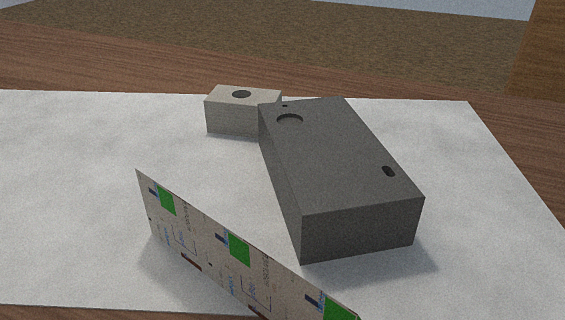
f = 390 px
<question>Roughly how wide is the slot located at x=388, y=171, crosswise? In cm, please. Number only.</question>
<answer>0.6</answer>
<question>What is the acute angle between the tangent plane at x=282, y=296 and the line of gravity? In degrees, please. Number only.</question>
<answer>0</answer>
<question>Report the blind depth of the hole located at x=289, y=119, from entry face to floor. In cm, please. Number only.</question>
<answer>0.4</answer>
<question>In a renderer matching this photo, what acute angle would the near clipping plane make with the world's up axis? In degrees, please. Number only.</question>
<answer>35</answer>
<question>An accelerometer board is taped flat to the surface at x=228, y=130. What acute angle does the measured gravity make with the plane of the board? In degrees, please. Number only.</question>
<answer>0</answer>
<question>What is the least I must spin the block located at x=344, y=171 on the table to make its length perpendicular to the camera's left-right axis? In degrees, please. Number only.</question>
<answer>13</answer>
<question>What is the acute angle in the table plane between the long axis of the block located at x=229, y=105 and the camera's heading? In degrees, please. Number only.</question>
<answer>78</answer>
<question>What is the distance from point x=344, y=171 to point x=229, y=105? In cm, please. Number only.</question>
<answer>14.6</answer>
